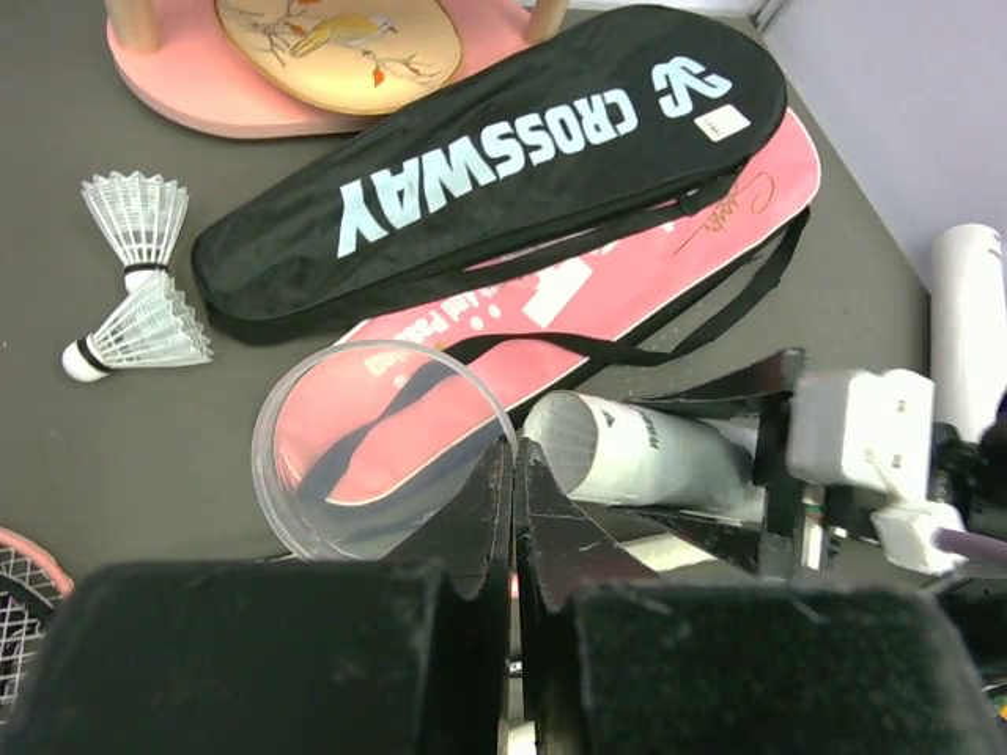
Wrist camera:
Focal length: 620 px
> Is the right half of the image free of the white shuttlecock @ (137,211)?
yes
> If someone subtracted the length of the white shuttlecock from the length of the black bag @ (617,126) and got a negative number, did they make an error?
yes
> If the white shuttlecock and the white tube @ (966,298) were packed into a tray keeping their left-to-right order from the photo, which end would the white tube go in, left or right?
right
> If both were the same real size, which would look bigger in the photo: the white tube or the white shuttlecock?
the white shuttlecock
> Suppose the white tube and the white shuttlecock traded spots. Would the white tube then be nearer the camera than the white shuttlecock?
yes
